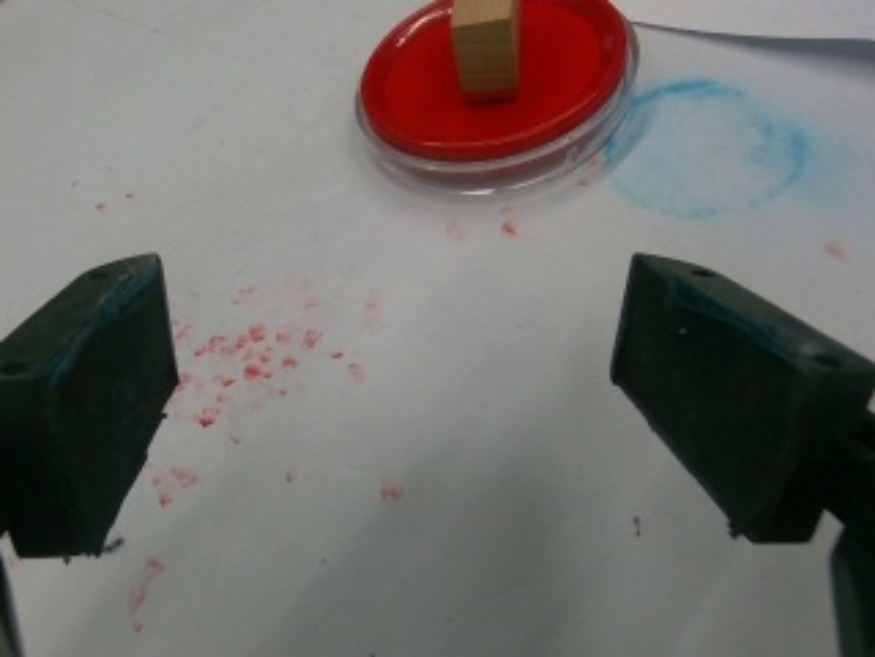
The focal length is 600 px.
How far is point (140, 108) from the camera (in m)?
0.242
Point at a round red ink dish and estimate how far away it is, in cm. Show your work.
Pixel: (458, 143)
Edge pixels: (359, 97), (630, 97)
Size in the image = 630 − 359 = 271 px
True size ≈ 7.5 cm
Depth = focal length × true size ÷ size in the image = 600 × 7.5 ÷ 271 = 16.6 cm
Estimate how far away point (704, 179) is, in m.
0.146
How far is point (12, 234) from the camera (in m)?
0.221
